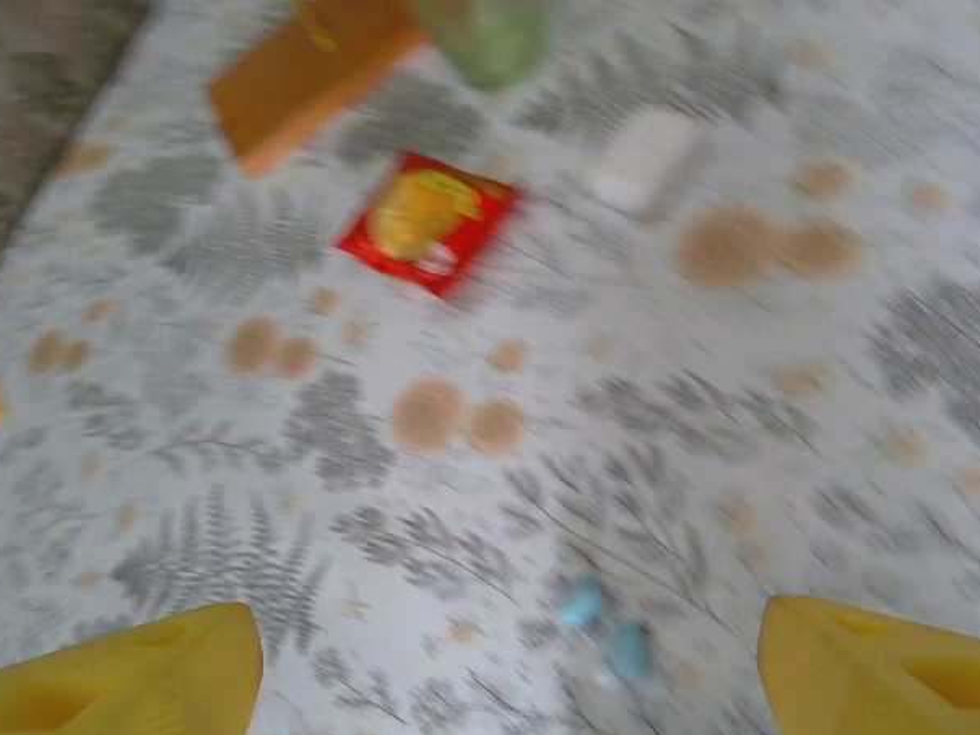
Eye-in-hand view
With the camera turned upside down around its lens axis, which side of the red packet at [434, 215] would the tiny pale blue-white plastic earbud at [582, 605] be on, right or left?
left
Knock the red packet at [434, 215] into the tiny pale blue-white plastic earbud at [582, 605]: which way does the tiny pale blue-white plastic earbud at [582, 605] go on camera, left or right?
right
